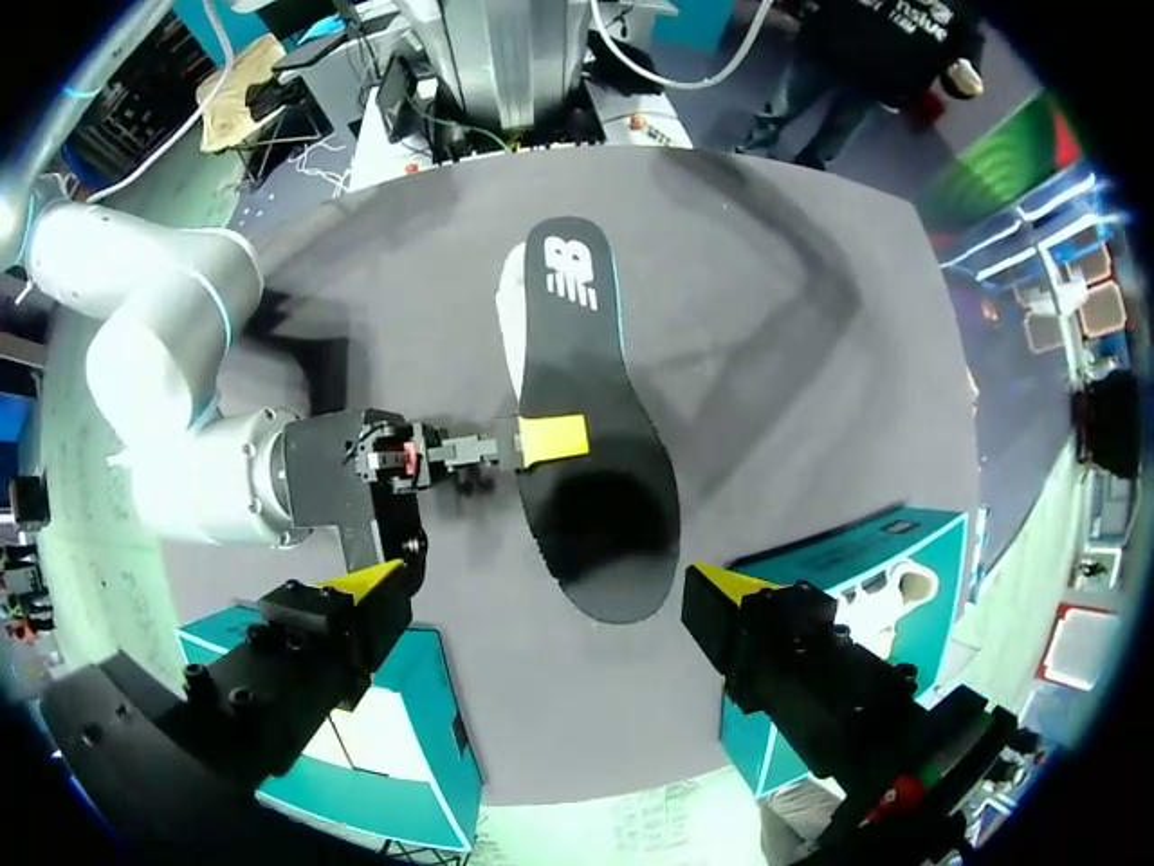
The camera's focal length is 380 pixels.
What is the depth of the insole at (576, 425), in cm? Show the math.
True size ≈ 7.4 cm
Edge pixels: (515, 443), (642, 406)
Size in the image = √((642 - 515)² + (443 - 406)²) = 132 px
Depth = focal length · true size / size in the image = 380 · 7.4 / 132 = 21.3 cm
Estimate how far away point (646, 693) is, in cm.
39.8
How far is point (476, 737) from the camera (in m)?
0.39
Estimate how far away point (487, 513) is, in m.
0.41
